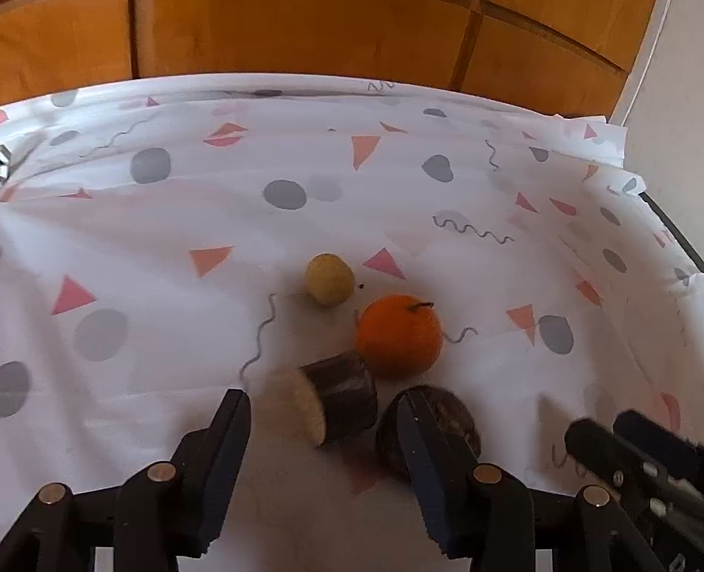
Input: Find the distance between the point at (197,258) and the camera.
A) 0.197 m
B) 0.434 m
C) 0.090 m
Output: A) 0.197 m
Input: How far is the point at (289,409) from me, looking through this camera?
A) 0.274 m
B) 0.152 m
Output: B) 0.152 m
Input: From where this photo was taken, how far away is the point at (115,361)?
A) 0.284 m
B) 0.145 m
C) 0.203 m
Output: B) 0.145 m
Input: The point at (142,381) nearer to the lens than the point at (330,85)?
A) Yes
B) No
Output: A) Yes
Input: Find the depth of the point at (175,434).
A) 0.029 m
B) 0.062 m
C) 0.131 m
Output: C) 0.131 m
